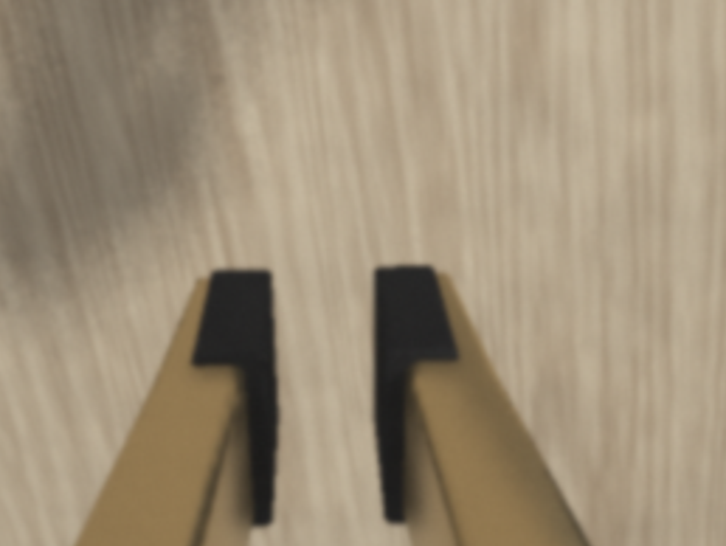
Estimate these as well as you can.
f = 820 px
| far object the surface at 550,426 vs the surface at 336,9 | the surface at 550,426 |
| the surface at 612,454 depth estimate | 0.562 m |
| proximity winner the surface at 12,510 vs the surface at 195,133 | the surface at 195,133 |
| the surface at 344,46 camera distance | 0.418 m |
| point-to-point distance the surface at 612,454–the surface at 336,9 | 0.337 m |
